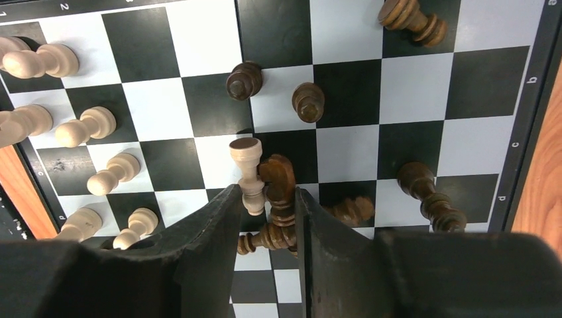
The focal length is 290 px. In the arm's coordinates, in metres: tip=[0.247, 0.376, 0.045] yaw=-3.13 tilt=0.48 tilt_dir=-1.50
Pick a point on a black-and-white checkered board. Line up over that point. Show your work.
Black-and-white checkered board: at (422, 102)
Going straight down, the gripper lands at: (266, 191)
Error right in the image ≈ 0.076 m
Error up in the image ≈ 0.045 m
Image right, in the arm's axes = (cos(yaw), sin(yaw)) = (cos(-3.13), sin(-3.13)) = (-1.000, -0.012)
Image up, in the arm's axes = (-sin(yaw), cos(yaw)) = (0.012, -1.000)
Move = error right × image right + error up × image up = 0.076 × (-1.000, -0.012) + 0.045 × (0.012, -1.000) = (-0.075, -0.046) m
Target = tip + move = (0.247, 0.376) + (-0.075, -0.046) = (0.172, 0.330) m
Length of the move = √((-0.075)² + (-0.046)²) = 0.088 m
Lined up before the move (within 0.02 m)? 0.088 ≥ 0.02, so no
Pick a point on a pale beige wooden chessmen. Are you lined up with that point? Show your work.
Pale beige wooden chessmen: at (96, 125)
Going straight down, the gripper lands at: (266, 191)
Error right in the image ≈ -0.085 m
Error up in the image ≈ 0.035 m
Image right, in the arm's axes = (cos(yaw), sin(yaw)) = (cos(-3.13), sin(-3.13)) = (-1.000, -0.012)
Image up, in the arm's axes = (-sin(yaw), cos(yaw)) = (0.012, -1.000)
Move = error right × image right + error up × image up = -0.085 × (-1.000, -0.012) + 0.035 × (0.012, -1.000) = (0.085, -0.034) m
Target = tip + move = (0.247, 0.376) + (0.085, -0.034) = (0.332, 0.342) m
Length of the move = √(0.085² + (-0.034)²) = 0.092 m
Lined up (within 0.02 m)? 0.092 ≥ 0.02, so no
